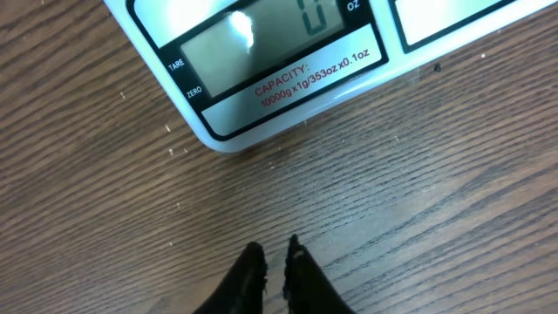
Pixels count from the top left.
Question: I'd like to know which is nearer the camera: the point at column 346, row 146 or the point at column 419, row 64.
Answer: point at column 419, row 64

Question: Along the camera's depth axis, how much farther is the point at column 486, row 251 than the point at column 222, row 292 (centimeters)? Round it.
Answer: 7

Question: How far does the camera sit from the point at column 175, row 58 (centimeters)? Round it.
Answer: 10

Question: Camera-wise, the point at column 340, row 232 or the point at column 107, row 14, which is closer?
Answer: point at column 107, row 14

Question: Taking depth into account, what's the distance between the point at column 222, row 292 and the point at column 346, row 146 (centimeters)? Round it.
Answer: 8

